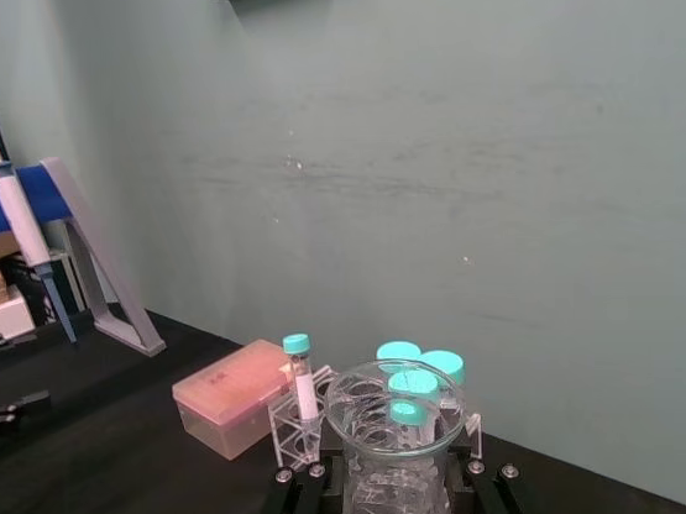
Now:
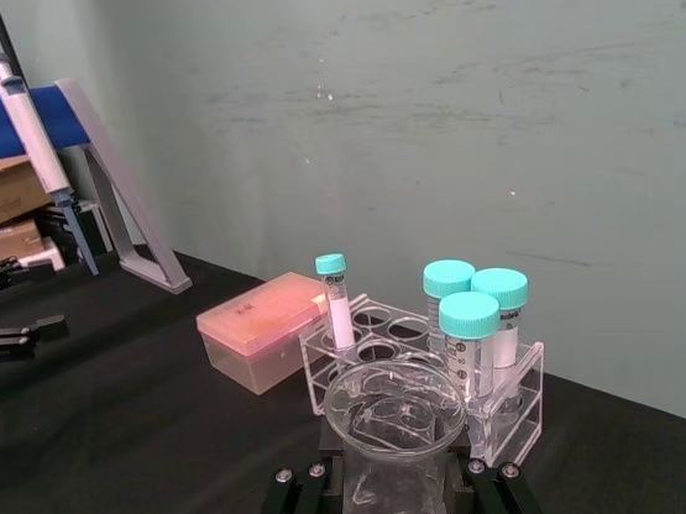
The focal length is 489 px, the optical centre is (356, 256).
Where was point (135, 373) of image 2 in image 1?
[111, 440]
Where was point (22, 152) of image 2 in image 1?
[8, 229]
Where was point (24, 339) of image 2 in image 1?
[11, 416]
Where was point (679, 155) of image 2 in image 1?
[605, 231]
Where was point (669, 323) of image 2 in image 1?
[606, 378]
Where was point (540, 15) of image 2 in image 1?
[484, 107]
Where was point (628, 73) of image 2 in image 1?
[559, 160]
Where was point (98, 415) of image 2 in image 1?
[76, 484]
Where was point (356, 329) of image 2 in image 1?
[319, 400]
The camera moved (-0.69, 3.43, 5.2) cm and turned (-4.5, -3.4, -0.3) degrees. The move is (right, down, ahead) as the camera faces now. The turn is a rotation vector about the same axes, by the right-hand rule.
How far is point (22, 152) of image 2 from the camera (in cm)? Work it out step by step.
In image 1: (8, 229)
Lens distortion: small
Without the rotation = (8, 229) rotated by (4.5, 3.4, 0.3) degrees = (48, 190)
Parallax in y = 190 - 152 = 38 px
Pixels from centre = 190 - 256 = -66 px
Depth = (focal length * move down - pixels from centre * move ahead) / parallax = (489 * 3.43 - (-66) * 5.2) / 38 = (1677.27 - (-343.2)) / 38 = 2020.47 / 38 = 53.2 cm
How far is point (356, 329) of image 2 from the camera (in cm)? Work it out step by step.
In image 1: (319, 400)
Lens distortion: small
Without the rotation = (319, 400) rotated by (4.5, 3.4, 0.3) degrees = (348, 359)
Parallax in y = 359 - 329 = 30 px
Pixels from centre = 359 - 256 = 103 px
Depth = (focal length * move down - pixels from centre * move ahead) / parallax = (489 * 3.43 - 103 * 5.2) / 30 = (1677.27 - 535.6) / 30 = 1141.67 / 30 = 38.1 cm
